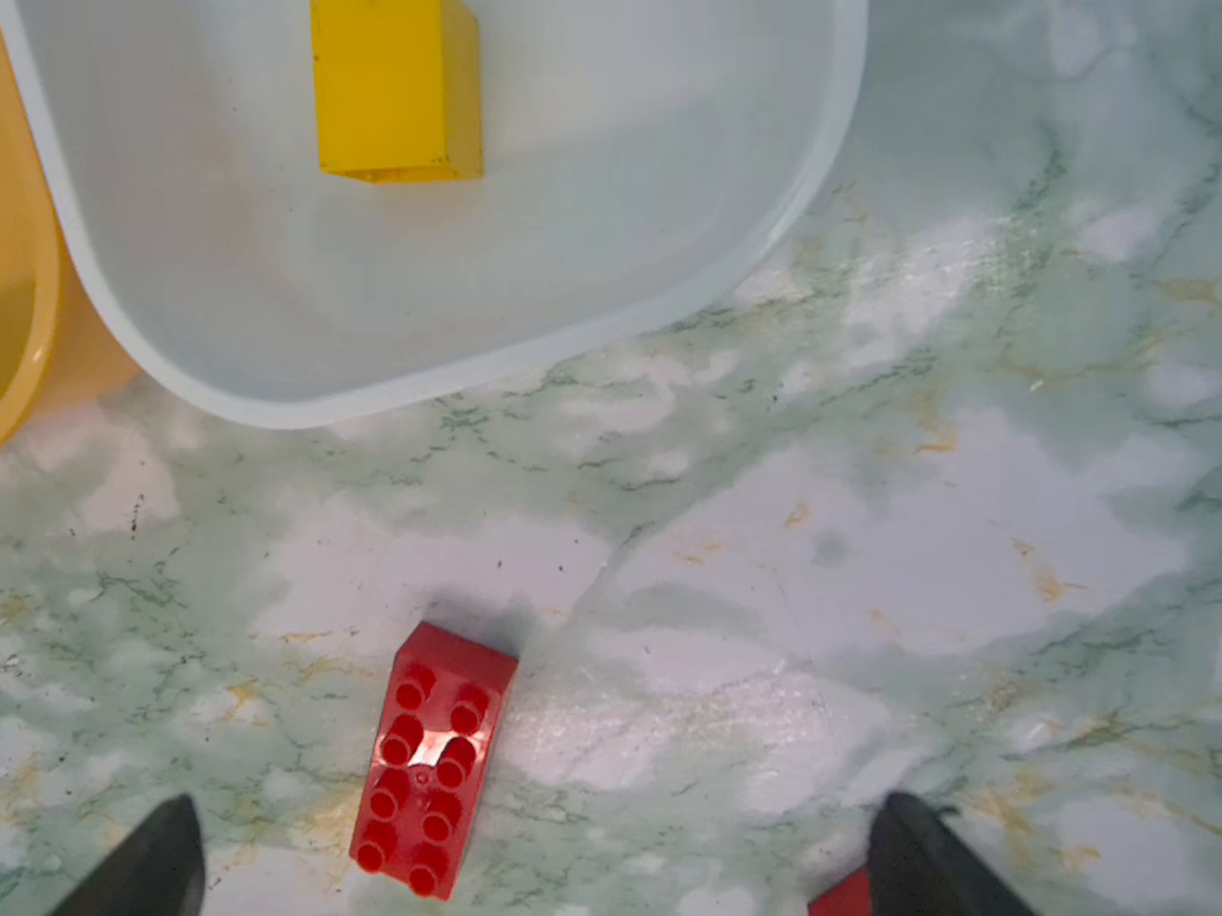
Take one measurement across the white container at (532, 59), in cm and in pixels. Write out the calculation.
Physical size ~ 16.3 cm
Opposite edges: (13, 59), (863, 59)
Apparent size = 863 - 13 = 850 px
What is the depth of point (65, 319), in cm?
17.4
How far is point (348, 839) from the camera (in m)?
0.25
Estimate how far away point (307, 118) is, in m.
0.22
